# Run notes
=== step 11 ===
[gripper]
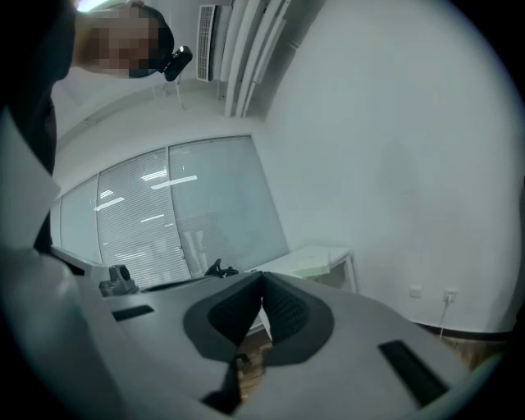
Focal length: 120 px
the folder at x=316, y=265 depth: 27.7 inches
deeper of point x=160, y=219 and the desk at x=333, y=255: Point x=160, y=219
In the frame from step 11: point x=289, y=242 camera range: 56.0 inches
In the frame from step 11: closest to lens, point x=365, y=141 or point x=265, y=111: Point x=365, y=141
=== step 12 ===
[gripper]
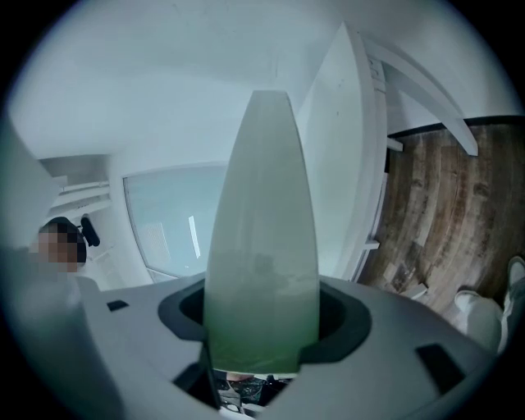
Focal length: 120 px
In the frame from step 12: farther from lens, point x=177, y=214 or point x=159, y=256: Point x=159, y=256
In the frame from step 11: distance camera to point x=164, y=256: 39.0 inches
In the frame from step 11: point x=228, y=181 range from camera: 53.1 inches
